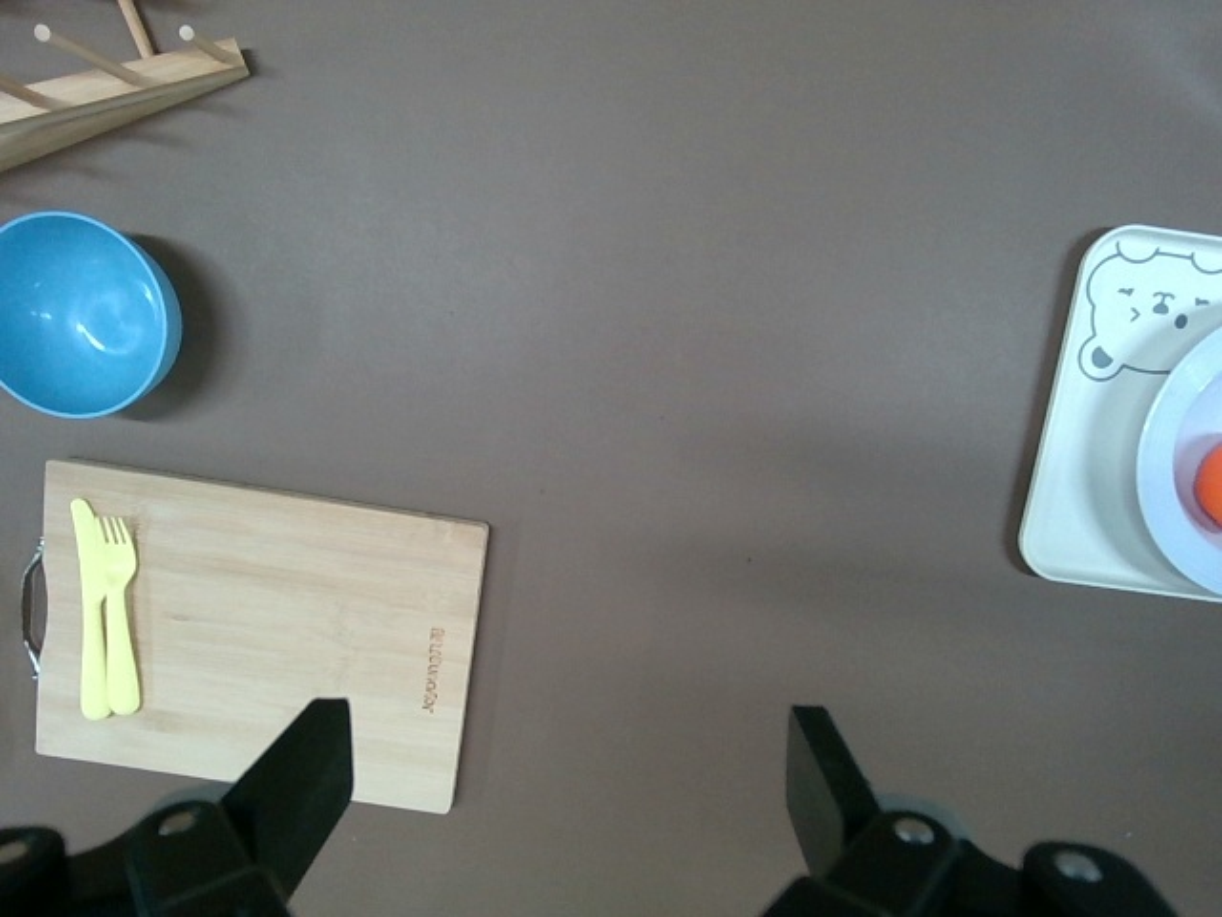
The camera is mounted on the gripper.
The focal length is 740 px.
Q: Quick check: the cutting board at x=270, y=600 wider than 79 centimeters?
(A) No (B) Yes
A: A
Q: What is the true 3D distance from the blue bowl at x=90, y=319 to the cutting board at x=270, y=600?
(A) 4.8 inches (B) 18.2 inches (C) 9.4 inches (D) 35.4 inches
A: C
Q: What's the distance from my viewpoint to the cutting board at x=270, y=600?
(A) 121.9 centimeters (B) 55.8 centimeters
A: B
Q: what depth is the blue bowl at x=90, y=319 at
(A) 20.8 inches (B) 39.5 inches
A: A
